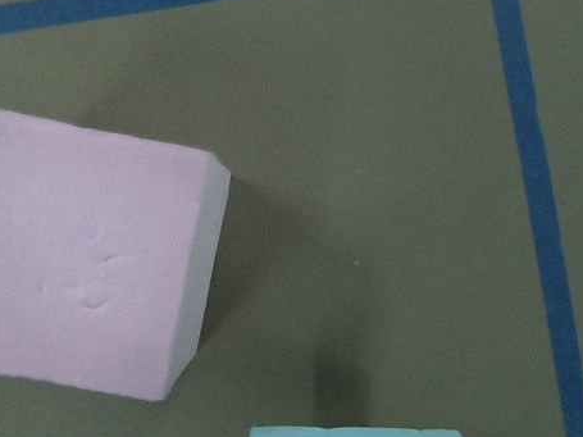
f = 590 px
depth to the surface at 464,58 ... 0.207 metres
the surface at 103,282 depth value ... 0.148 metres
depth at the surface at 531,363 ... 0.209 metres
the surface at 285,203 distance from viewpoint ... 0.207 metres
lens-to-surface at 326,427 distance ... 0.208 metres
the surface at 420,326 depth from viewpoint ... 0.208 metres
